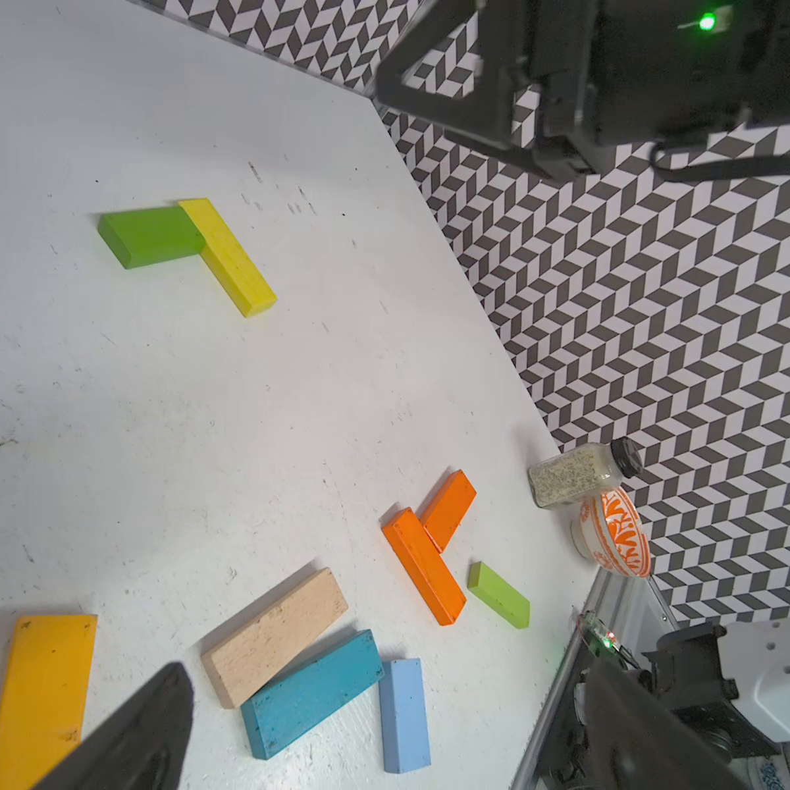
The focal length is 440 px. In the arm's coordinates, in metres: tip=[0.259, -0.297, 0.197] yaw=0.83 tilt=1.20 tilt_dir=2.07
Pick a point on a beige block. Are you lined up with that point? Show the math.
Beige block: pixel (246, 659)
Going straight down, the gripper lands at: (126, 709)
Gap right in the picture: about 0.053 m
Gap up in the picture: about 0.022 m
Picture right, in the arm's axes = (cos(yaw), sin(yaw)) = (cos(0.83), sin(0.83)) = (0.675, 0.738)
Picture up, in the arm's axes = (-sin(yaw), cos(yaw)) = (-0.738, 0.675)
Move = gap right * picture right + gap up * picture up = 0.053 * (0.675, 0.738) + 0.022 * (-0.738, 0.675) = (0.020, 0.054) m
Goal = tip + move = (0.259, -0.297) + (0.020, 0.054) = (0.279, -0.243) m
Distance to move = sqrt(0.020^2 + 0.054^2) = 0.058 m
Lined up (within 0.02 m)? 0.058 >= 0.02, so no
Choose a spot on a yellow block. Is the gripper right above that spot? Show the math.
Yellow block: pixel (52, 643)
Going straight down, the gripper lands at: (126, 709)
Gap right in the picture: about -0.040 m
Gap up in the picture: about 0.020 m
Picture right, in the arm's axes = (cos(yaw), sin(yaw)) = (cos(0.83), sin(0.83)) = (0.675, 0.738)
Picture up, in the arm's axes = (-sin(yaw), cos(yaw)) = (-0.738, 0.675)
Move = gap right * picture right + gap up * picture up = -0.040 * (0.675, 0.738) + 0.020 * (-0.738, 0.675) = (-0.042, -0.016) m
Goal = tip + move = (0.259, -0.297) + (-0.042, -0.016) = (0.217, -0.313) m
Distance to move = sqrt((-0.042)^2 + (-0.016)^2) = 0.045 m
Lined up (within 0.02 m)? 0.045 >= 0.02, so no
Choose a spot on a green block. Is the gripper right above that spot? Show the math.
Green block: pixel (149, 234)
Going straight down, the gripper lands at: (126, 709)
Gap right in the picture: about -0.066 m, ignoring height (the point only appears right of the landing spot because of the viewpoint)
Gap up in the picture: about 0.253 m
Picture right, in the arm's axes = (cos(yaw), sin(yaw)) = (cos(0.83), sin(0.83)) = (0.675, 0.738)
Picture up, in the arm's axes = (-sin(yaw), cos(yaw)) = (-0.738, 0.675)
Move = gap right * picture right + gap up * picture up = -0.066 * (0.675, 0.738) + 0.253 * (-0.738, 0.675) = (-0.231, 0.122) m
Goal = tip + move = (0.259, -0.297) + (-0.231, 0.122) = (0.028, -0.175) m
Distance to move = sqrt((-0.231)^2 + 0.122^2) = 0.261 m
Lined up (within 0.02 m)? 0.261 >= 0.02, so no
